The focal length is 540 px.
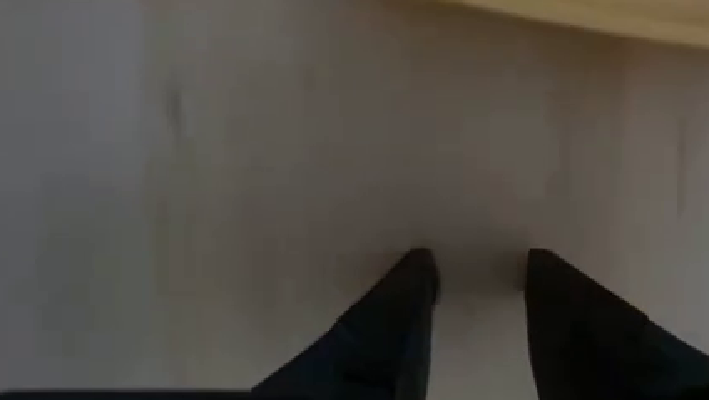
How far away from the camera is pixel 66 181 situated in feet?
0.353

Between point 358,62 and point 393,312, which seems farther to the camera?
point 358,62

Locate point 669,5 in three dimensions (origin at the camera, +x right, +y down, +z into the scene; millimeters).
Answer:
(63, -39, 101)

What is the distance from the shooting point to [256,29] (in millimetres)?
99

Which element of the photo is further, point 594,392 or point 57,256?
point 57,256

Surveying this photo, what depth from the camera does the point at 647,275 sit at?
10.8 cm

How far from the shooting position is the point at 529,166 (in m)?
0.105

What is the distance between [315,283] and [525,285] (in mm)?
41

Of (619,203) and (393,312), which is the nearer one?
(393,312)

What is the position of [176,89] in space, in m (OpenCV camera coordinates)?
(-0.032, -0.020, 0.102)

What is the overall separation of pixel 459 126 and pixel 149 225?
0.205 feet

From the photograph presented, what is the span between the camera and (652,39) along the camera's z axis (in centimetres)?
10.1

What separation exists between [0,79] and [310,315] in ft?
0.228

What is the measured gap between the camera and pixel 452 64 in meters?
0.103

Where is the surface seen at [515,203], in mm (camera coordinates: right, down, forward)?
(32, 1, 106)

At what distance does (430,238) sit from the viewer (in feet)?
0.354

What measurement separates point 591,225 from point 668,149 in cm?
2.2

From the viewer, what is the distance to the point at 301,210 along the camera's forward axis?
109 mm

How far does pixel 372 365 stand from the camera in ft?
0.211

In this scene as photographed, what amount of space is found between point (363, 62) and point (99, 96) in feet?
0.158

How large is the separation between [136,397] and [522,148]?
3.35 inches
